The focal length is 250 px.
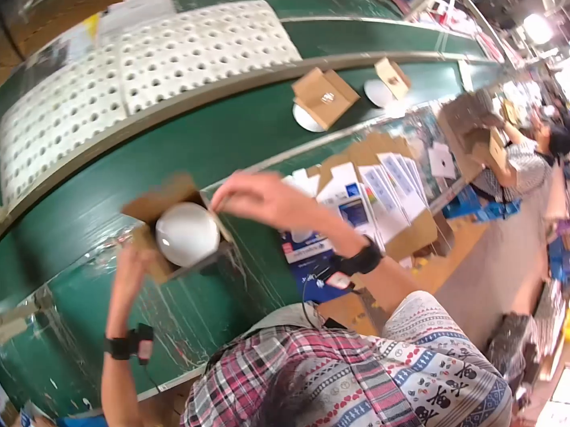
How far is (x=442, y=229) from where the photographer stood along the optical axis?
1298 millimetres

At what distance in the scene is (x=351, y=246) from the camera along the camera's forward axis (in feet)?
1.011

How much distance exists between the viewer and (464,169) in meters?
0.903

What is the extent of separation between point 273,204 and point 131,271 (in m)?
0.232

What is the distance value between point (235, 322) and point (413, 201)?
0.595 metres

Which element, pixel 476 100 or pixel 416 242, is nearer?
pixel 416 242

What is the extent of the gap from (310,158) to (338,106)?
16.6cm

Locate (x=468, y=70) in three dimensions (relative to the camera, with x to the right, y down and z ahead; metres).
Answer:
(1.094, -0.886, 1.010)

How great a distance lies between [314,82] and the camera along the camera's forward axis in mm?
593

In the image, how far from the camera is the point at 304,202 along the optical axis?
28.8 cm

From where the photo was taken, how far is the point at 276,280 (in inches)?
24.79

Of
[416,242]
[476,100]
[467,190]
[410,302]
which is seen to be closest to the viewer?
[410,302]

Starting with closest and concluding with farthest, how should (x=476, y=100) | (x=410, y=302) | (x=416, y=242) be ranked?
(x=410, y=302), (x=416, y=242), (x=476, y=100)

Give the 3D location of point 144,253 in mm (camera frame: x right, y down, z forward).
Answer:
(-223, 63, 340)

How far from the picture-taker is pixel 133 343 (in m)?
0.297

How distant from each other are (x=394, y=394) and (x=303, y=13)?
107.7 cm

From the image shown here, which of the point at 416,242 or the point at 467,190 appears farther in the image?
the point at 467,190

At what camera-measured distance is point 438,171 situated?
0.847 m

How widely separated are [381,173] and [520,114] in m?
1.998

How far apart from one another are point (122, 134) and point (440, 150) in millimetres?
1108

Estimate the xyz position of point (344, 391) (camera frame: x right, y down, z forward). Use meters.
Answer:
(0.048, 0.160, 0.175)

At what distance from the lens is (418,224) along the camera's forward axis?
0.637 metres
